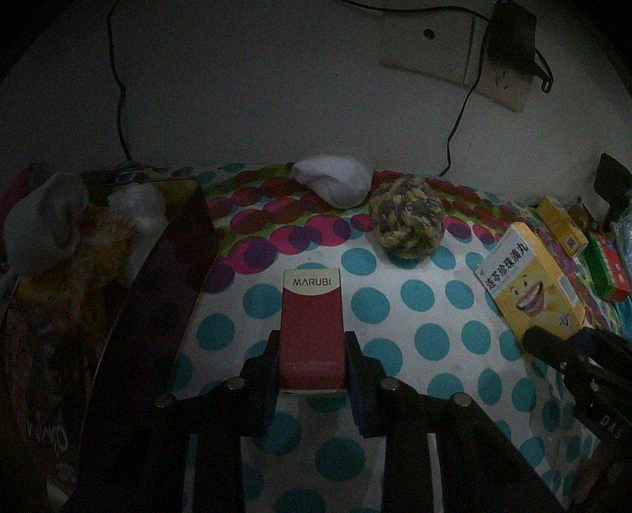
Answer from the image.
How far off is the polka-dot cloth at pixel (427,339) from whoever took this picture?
Approx. 12.9 cm.
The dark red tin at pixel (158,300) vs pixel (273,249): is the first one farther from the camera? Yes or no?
No.
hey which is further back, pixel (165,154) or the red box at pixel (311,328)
Pixel (165,154).
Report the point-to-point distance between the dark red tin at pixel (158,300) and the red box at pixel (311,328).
Approx. 7.7 cm.
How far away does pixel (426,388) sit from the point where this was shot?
Approx. 11.2 cm.
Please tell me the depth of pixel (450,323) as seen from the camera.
Approx. 13.5 cm.
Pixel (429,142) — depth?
Approx. 20.8 cm.
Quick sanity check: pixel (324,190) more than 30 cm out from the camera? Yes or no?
No.
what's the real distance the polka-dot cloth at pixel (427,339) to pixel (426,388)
Approx. 3.0 cm.
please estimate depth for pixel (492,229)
Approx. 19.0 cm.
